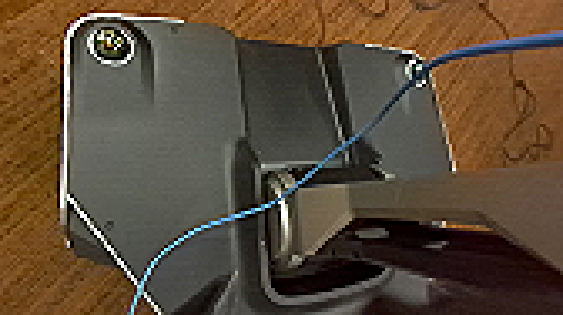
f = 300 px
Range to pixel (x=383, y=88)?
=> 22.8 inches
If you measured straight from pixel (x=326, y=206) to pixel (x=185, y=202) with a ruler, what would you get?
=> 7.3 inches
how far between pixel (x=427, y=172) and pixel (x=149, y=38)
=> 20.8 inches
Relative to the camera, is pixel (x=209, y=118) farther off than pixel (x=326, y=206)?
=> yes
